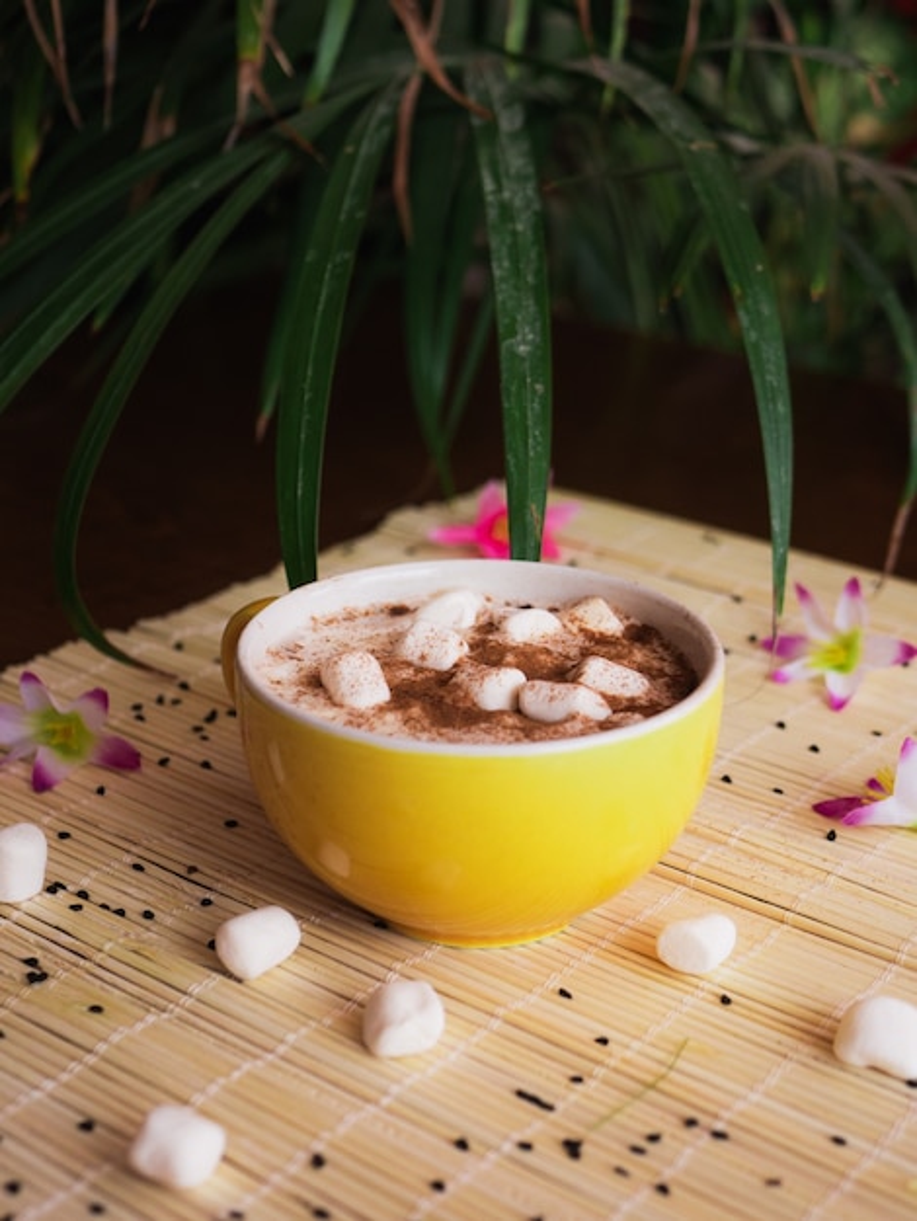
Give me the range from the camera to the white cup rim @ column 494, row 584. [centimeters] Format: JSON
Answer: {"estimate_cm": 61.9}
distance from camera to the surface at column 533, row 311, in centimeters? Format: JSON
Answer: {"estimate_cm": 67.1}
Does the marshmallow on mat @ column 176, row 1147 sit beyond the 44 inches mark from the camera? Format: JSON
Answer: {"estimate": false}
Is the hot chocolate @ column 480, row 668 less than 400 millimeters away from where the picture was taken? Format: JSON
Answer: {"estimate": false}
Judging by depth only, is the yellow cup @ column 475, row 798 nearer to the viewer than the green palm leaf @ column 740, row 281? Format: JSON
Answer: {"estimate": true}
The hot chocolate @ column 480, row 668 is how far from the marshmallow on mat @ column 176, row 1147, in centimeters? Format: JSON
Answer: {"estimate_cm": 14.0}
